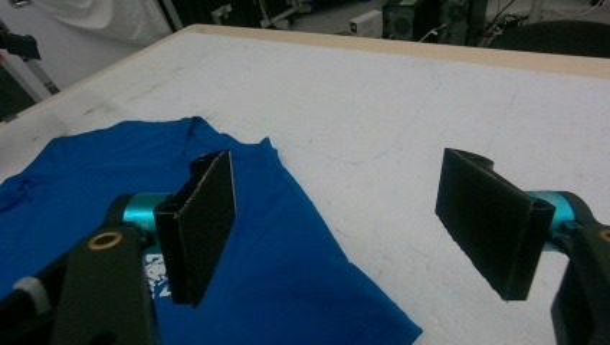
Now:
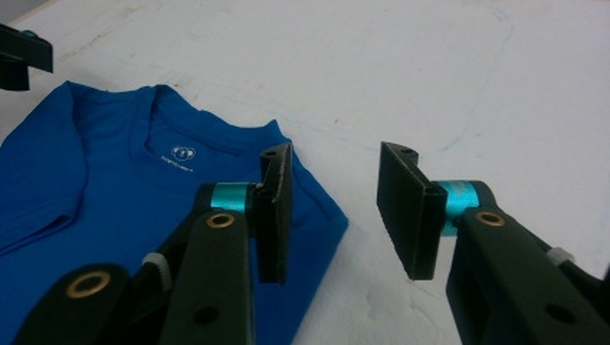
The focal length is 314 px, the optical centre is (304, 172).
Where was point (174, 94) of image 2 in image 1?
[204, 122]
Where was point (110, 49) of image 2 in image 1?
[162, 94]
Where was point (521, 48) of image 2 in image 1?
[443, 96]
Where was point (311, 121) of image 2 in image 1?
[294, 141]
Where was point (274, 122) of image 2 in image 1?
[267, 139]
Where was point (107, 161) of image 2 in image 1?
[155, 164]
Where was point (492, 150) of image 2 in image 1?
[407, 158]
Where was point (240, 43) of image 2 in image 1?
[255, 91]
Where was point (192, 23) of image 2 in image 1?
[222, 77]
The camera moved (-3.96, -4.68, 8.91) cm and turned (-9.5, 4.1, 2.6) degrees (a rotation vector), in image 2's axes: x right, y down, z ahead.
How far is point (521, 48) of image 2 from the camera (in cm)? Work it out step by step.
Match in image 1: (443, 96)
Lens distortion: small
Corrected for the turn = (443, 96) rotated by (9.5, -4.1, -2.6) degrees = (419, 35)
Parallax in x = 419 - 521 = -102 px
Pixels from centre = 419 - 304 = 115 px
Depth = (focal length * move right - pixels from centre * move ahead) / parallax = (314 * (-3.96) - 115 * 8.91) / (-102) = (-1243.44 - 1024.65) / (-102) = -2268.09 / (-102) = 22.2 cm
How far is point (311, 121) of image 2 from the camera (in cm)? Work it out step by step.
Match in image 1: (294, 141)
Lens distortion: small
Corrected for the turn = (294, 141) rotated by (9.5, -4.1, -2.6) degrees = (268, 88)
Parallax in x = 268 - 311 = -43 px
Pixels from centre = 268 - 304 = -36 px
Depth = (focal length * move right - pixels from centre * move ahead) / parallax = (314 * (-3.96) - (-36) * 8.91) / (-43) = (-1243.44 - (-320.76)) / (-43) = -922.68 / (-43) = 21.5 cm
